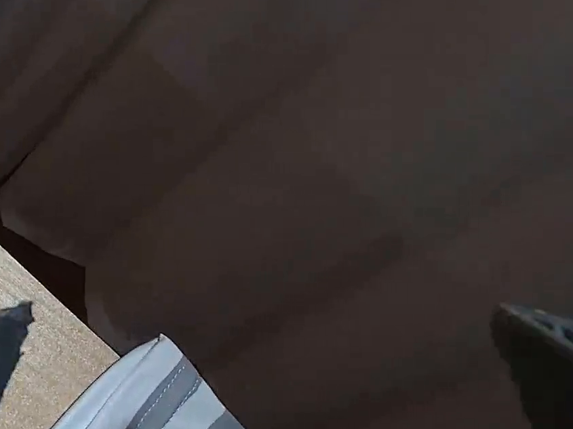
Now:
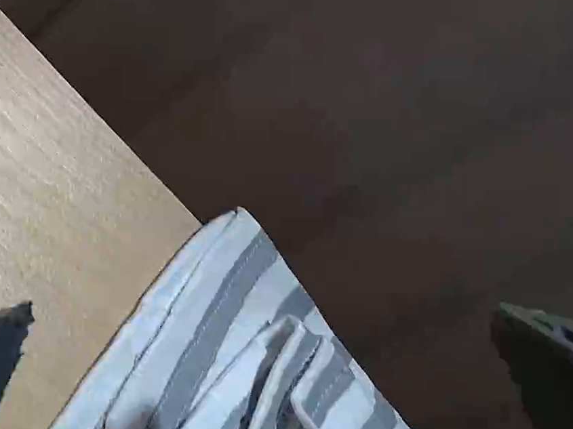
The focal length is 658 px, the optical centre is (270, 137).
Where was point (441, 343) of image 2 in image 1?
[483, 401]
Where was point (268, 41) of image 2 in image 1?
[285, 103]
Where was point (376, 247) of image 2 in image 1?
[409, 304]
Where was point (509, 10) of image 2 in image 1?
[526, 63]
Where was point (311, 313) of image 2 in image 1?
out of view
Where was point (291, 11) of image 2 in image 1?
[305, 72]
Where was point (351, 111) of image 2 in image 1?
[372, 169]
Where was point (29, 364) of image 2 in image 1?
out of view
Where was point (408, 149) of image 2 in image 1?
[433, 206]
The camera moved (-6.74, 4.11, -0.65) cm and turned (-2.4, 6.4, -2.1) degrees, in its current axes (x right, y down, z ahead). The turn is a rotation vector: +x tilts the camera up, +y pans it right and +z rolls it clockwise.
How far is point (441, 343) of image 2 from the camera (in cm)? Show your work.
In image 1: (483, 401)
Lens distortion: too large to triangulate
Estimated depth ≈ 96.2 cm
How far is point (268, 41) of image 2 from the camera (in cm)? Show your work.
In image 1: (285, 103)
Lens distortion: small
Without the rotation = (285, 103) rotated by (2.4, -6.4, 2.1) degrees = (213, 74)
Parallax in x = 213 − 268 = -55 px
Pixels from centre = 213 − 270 = -57 px
Depth = (focal length × move right − pixels from centre × move ahead) ÷ parallax = (658 × (-6.74) − (-57) × (-0.65)) ÷ (-55) = (-4434.92 − 37.05) ÷ (-55) = -4471.97 ÷ (-55) = 81.3 cm
